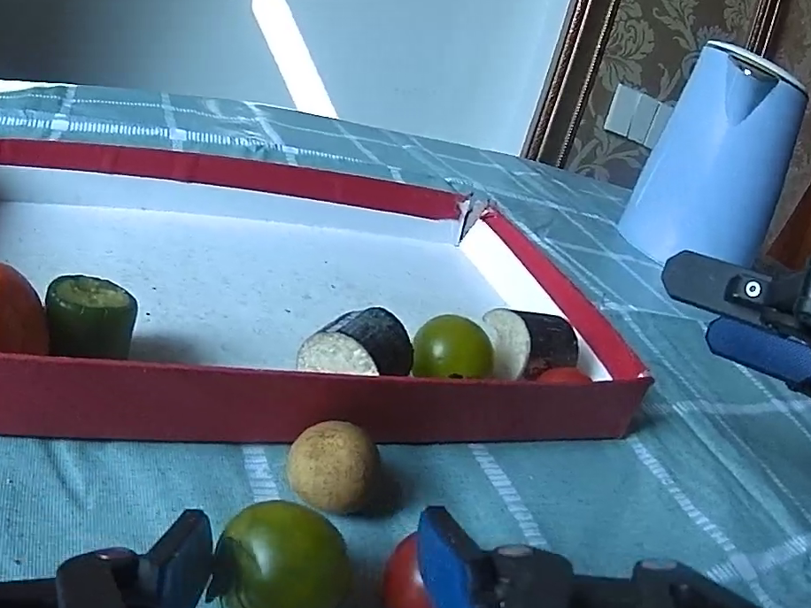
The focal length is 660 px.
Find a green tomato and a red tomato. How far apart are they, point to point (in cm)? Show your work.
Green tomato: at (286, 560), depth ≈ 14.3 cm
Red tomato: at (405, 592), depth ≈ 15.9 cm
Offset in the image plane ≈ 3.2 cm
Depth offset = 15.9 - 14.3 = 1.6 cm
Straight-line distance = √(offset in the image plane² + depth offset²) = √(3.2² + 1.6²) = 3.6 cm
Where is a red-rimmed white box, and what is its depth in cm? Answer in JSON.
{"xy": [237, 257], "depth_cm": 31.5}
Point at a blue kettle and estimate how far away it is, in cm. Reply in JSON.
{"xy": [714, 173], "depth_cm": 49.6}
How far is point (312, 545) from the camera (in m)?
0.146
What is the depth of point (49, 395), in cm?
17.6
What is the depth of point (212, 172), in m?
0.339
